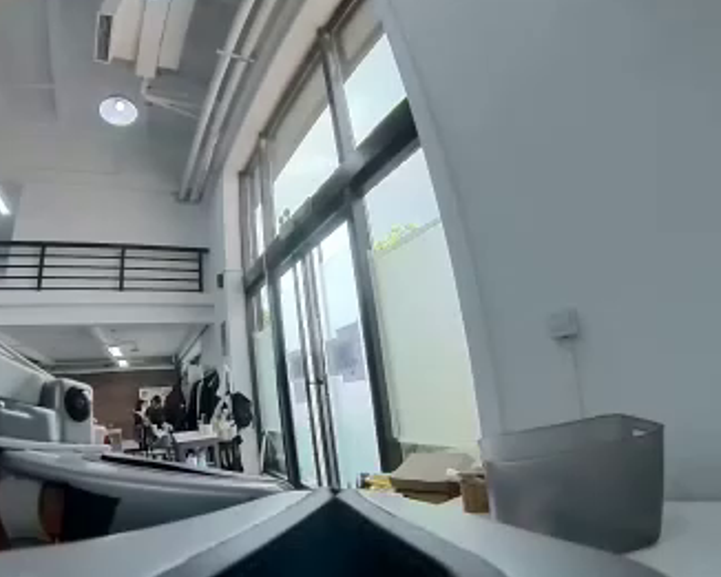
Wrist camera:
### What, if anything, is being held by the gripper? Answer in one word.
Nothing

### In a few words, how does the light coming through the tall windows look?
Bright, pale daylight

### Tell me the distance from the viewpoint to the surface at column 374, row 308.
From the viewpoint of this photo, the surface at column 374, row 308 is 7.5 feet away.

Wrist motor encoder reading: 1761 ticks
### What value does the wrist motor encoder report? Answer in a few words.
1761 ticks

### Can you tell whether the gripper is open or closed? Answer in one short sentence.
It can't be clearly told from this view.

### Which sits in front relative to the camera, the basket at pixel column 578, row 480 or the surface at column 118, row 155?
The nearer to the camera, of the basket at pixel column 578, row 480 and the surface at column 118, row 155, is the basket at pixel column 578, row 480.

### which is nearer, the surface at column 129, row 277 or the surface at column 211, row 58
Between the surface at column 129, row 277 and the surface at column 211, row 58, the lens is nearest to the surface at column 211, row 58.

